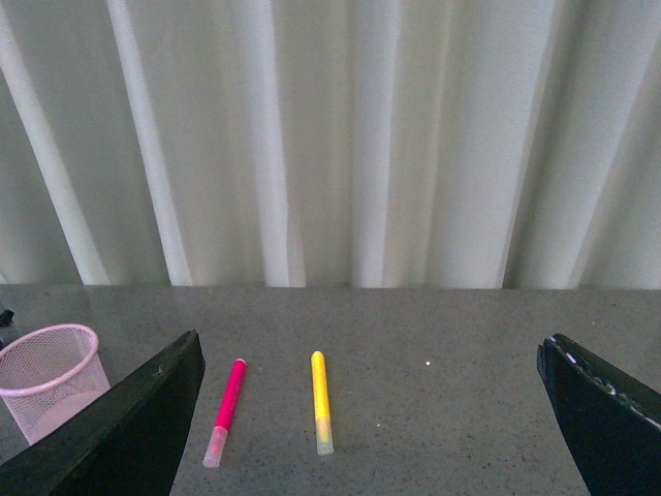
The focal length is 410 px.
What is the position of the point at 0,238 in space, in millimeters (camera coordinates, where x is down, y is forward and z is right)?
(-23, 630, -511)

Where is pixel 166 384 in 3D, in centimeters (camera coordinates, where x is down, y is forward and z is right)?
(2.6, 8.1, -3.2)

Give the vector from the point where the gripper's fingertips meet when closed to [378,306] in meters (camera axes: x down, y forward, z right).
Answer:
(0.056, 0.508, 0.062)

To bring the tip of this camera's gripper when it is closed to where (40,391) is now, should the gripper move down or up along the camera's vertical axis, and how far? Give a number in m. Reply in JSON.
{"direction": "down", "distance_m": 0.088}

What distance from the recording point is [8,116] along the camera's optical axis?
0.556 metres

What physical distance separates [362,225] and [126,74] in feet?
1.186

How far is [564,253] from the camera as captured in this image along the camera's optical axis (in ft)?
2.018

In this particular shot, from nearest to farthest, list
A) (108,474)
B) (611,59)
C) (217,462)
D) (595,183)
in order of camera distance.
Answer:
(108,474), (217,462), (611,59), (595,183)

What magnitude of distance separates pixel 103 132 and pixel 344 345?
442 millimetres

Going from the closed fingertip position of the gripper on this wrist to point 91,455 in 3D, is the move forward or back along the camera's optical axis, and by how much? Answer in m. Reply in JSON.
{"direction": "back", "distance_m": 0.038}

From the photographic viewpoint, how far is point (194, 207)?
0.597 metres

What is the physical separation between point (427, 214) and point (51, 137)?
0.524 metres

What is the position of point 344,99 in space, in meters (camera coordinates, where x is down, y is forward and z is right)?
(-0.204, 0.547, 0.018)

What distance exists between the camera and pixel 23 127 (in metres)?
0.566

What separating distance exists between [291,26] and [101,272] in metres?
0.466

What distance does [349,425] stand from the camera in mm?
423

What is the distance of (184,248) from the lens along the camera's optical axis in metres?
0.616

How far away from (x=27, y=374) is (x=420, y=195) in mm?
516

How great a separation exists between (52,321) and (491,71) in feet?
2.235

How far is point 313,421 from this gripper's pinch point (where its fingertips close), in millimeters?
362

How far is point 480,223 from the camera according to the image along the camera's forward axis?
1.998 feet

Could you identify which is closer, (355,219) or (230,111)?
(230,111)

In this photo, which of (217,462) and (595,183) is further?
(595,183)

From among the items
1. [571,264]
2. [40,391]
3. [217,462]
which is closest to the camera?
[40,391]

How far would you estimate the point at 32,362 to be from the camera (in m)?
0.386

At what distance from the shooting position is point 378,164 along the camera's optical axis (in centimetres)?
56.1

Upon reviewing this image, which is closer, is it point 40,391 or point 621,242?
point 40,391
